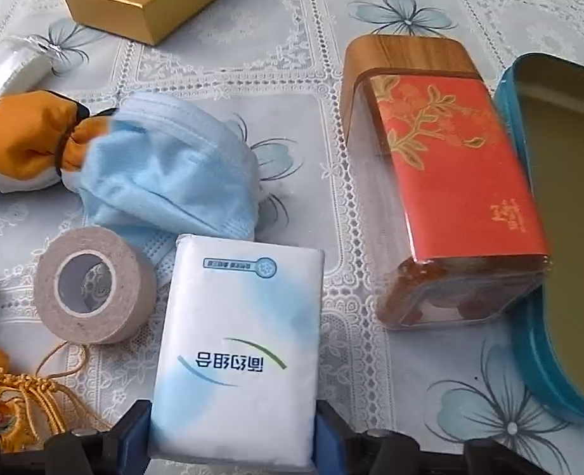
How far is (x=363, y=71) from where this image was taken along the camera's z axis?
0.199 metres

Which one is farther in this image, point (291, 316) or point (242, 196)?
point (242, 196)

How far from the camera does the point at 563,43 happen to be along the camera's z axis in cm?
32.3

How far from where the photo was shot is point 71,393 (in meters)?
0.181

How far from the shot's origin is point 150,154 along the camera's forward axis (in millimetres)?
204

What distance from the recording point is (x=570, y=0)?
0.364 m

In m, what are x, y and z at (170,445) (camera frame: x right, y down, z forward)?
(-0.032, 0.056, 0.117)

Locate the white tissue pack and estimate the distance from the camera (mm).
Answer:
(238,350), 130 mm

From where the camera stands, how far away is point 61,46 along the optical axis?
30.5 cm

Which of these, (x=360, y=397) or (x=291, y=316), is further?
(x=360, y=397)

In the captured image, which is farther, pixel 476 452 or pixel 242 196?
pixel 242 196

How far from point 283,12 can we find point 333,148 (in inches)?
5.19

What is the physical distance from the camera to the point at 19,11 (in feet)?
1.104

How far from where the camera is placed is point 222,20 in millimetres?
311

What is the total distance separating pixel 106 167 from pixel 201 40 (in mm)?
144

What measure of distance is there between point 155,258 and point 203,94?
0.115 metres

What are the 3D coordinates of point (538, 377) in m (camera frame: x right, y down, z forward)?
(0.108, 0.055, 0.178)
